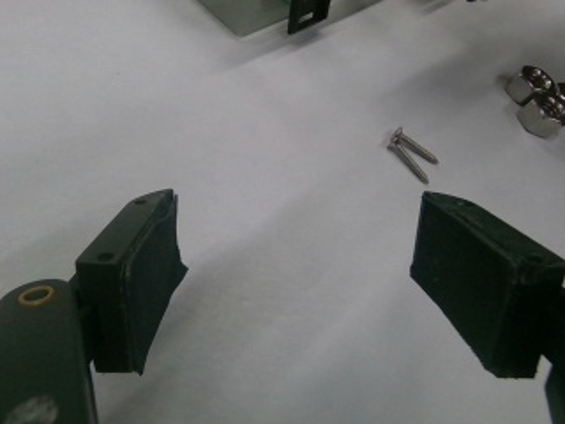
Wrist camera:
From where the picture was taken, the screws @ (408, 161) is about 6.9 inches away.
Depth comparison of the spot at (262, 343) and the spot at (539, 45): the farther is the spot at (539, 45).
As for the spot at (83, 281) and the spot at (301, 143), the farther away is the spot at (301, 143).
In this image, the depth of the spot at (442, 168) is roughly 7.2 inches.
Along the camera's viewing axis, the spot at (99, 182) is 5.2 inches out.
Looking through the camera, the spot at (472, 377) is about 5.4 inches away.
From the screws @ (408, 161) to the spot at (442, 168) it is 0.7 inches.
